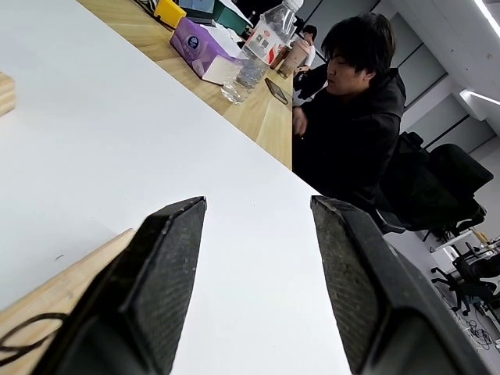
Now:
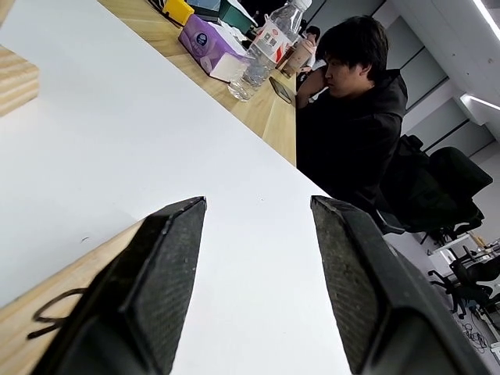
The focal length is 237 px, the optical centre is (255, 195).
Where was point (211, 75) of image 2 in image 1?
[203, 78]
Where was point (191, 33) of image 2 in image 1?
[183, 36]
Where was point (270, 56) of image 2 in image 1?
[263, 58]
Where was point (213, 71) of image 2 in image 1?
[206, 74]
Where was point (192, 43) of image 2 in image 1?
[184, 46]
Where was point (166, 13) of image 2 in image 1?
[158, 17]
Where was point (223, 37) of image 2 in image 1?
[216, 39]
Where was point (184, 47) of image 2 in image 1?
[176, 50]
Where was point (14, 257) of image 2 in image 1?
out of view
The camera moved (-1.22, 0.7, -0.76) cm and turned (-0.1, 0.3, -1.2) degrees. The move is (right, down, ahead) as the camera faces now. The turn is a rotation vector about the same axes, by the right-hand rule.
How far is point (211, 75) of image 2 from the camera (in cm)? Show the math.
Same point in image 1: (203, 78)
Lens distortion: small
Without the rotation = (203, 78) rotated by (0.1, -0.3, 1.2) degrees = (204, 76)
Parallax in x = 204 − 211 = -7 px, too small to triangulate
Depth ≈ 50.1 cm
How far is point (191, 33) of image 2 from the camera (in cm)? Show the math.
Same point in image 1: (183, 36)
Lens distortion: small
Without the rotation = (183, 36) rotated by (0.1, -0.3, 1.2) degrees = (185, 34)
Parallax in x = 185 − 191 = -6 px, too small to triangulate
Depth ≈ 49.8 cm
